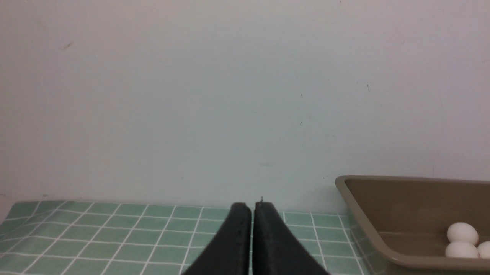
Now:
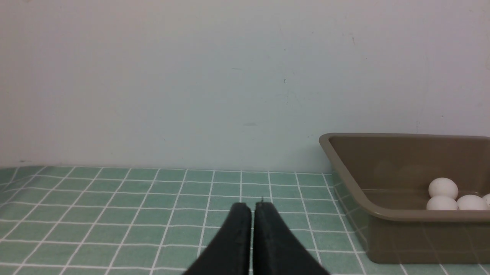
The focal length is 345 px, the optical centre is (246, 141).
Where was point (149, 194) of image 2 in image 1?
[165, 232]
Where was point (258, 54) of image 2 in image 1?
[275, 97]
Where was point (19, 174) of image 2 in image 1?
[41, 208]
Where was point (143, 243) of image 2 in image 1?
out of view
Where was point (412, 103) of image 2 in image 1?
[428, 146]
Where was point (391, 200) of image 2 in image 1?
[409, 245]
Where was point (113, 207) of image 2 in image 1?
[130, 243]
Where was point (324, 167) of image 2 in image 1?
[339, 208]
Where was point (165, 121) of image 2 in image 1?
[183, 159]
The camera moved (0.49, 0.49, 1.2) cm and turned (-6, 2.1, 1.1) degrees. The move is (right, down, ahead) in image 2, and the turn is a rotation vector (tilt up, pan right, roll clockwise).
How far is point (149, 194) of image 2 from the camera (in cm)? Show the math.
Same point in image 1: (165, 232)
Lens distortion: small
With the camera's turn undone = (165, 232) rotated by (6, -2.1, -1.1) degrees = (155, 197)
Disparity in x = 155 - 149 = 6 px, too small to triangulate
Depth ≈ 49.4 cm
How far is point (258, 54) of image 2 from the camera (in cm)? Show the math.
Same point in image 1: (275, 97)
Lens distortion: small
With the camera's turn undone = (275, 97) rotated by (6, -2.1, -1.1) degrees = (262, 59)
Disparity in y = 59 - 54 = 5 px, too small to triangulate
Depth ≈ 50.4 cm
